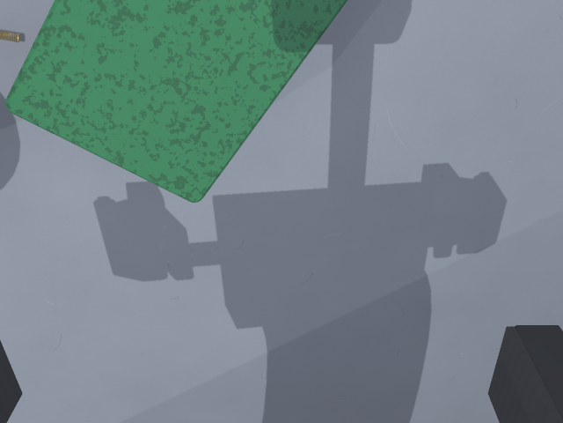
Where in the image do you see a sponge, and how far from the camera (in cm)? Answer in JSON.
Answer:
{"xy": [164, 79], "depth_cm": 15.2}

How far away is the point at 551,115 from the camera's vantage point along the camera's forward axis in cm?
22.6

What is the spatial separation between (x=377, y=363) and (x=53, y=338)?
17.7 cm

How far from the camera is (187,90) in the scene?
15.5 centimetres

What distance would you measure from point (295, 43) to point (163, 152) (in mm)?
54

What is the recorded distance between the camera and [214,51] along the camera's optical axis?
150 mm

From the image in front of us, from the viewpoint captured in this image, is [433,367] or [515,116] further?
[433,367]

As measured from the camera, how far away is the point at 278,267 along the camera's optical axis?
0.814 feet

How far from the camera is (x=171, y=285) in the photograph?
0.798 ft

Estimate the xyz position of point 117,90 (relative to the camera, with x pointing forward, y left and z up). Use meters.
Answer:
(0.152, 0.048, 0.036)

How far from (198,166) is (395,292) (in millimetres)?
145

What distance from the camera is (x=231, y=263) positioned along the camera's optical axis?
0.242m

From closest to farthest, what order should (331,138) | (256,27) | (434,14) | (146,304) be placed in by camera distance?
(256,27)
(434,14)
(331,138)
(146,304)

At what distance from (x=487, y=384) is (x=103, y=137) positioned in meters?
0.288

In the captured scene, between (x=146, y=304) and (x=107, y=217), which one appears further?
(x=146, y=304)

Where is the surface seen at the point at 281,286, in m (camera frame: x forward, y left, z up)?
(0.255, 0.000, -0.037)

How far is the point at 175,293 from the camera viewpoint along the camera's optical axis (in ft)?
0.808

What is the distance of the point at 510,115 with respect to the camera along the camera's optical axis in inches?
8.76
